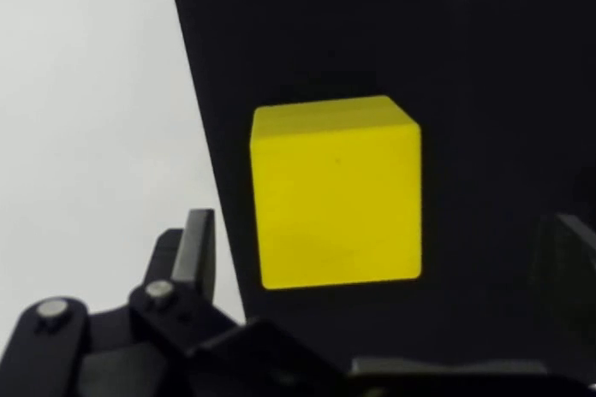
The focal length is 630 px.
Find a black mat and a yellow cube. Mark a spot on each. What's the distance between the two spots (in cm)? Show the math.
Black mat: at (490, 5), depth ≈ 22.3 cm
Yellow cube: at (338, 208), depth ≈ 19.0 cm
Offset across the image ≈ 9.1 cm
Depth offset = 22.3 - 19.0 = 3.3 cm
Straight-line distance = √(offset across the image² + depth offset²) = √(9.1² + 3.3²) = 9.7 cm
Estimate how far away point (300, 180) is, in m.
0.188
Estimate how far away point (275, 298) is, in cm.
25.7
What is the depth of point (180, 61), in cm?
23.3
